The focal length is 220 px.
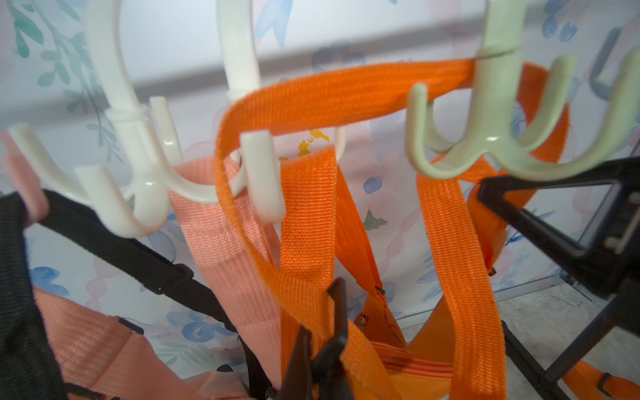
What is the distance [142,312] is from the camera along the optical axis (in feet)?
1.283

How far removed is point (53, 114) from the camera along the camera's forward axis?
0.237 m

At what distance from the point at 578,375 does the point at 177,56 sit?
672mm

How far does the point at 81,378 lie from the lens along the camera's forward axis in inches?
6.16

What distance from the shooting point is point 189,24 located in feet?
0.729

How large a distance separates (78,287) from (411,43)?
1.861 feet

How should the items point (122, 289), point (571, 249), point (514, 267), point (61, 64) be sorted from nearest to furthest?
1. point (571, 249)
2. point (61, 64)
3. point (122, 289)
4. point (514, 267)

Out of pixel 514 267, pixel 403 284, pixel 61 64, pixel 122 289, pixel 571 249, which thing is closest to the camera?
pixel 571 249

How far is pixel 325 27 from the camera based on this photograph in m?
0.241

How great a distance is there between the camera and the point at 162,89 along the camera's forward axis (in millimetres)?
244

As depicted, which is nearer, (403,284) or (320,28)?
(320,28)

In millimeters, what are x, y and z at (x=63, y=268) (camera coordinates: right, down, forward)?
(-366, 87, 325)

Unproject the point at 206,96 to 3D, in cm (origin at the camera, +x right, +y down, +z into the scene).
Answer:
(-12.3, -11.4, 25.4)

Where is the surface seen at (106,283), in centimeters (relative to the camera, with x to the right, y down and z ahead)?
(-32.7, 11.6, 35.0)

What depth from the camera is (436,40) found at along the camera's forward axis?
0.262m

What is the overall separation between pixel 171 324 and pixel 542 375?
0.652m

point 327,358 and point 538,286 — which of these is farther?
point 538,286

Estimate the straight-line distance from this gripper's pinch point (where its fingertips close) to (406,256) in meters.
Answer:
0.383

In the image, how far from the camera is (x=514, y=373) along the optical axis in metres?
0.398

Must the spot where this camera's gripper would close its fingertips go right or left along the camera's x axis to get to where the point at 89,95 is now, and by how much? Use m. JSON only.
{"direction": "left", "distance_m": 0.238}

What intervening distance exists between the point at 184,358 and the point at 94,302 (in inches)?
8.21

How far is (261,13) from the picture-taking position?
0.227 metres

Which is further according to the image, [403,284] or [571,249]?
[403,284]

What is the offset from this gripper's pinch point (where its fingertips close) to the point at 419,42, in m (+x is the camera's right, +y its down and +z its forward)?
(0.121, -0.227, 0.165)

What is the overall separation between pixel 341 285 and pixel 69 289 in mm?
469

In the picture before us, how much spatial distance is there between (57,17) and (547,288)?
2.888ft

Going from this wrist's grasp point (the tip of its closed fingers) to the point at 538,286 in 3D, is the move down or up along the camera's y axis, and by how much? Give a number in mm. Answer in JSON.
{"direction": "down", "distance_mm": 127}
